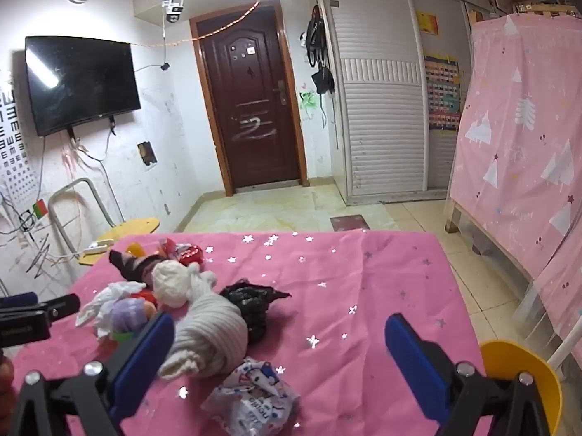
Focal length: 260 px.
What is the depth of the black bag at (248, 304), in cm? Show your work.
True size ≈ 4.8 cm
Endpoints: (223, 288), (266, 316)
Apparent size = √((266 - 223)² + (316 - 288)²) = 51 px
Depth = focal length × true size / apparent size = 260 × 4.8 / 51 = 24.5 cm
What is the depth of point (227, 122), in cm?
232.0
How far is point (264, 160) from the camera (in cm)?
253.8
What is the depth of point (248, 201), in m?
2.48
